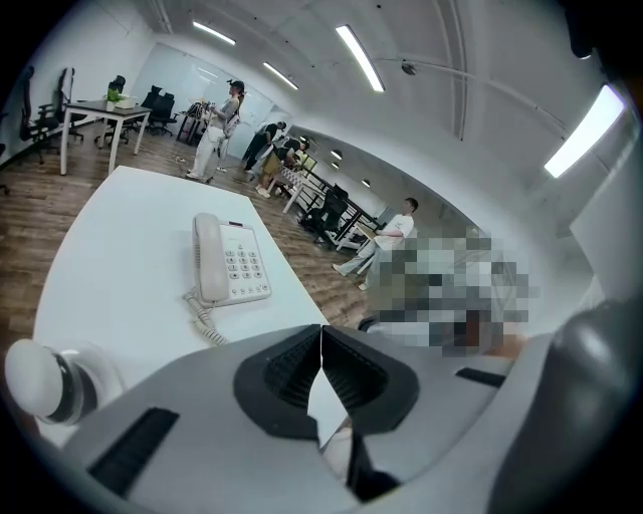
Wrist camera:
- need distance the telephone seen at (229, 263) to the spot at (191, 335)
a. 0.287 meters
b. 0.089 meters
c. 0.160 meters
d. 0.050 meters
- c
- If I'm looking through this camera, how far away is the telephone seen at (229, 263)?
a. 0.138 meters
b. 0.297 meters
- b
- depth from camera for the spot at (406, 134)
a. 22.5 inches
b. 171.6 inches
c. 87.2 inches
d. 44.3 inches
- c
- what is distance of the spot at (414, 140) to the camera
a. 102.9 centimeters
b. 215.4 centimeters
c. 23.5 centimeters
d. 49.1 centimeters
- b
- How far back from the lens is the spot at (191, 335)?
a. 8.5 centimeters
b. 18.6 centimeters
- b
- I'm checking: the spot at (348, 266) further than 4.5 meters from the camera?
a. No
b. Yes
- a
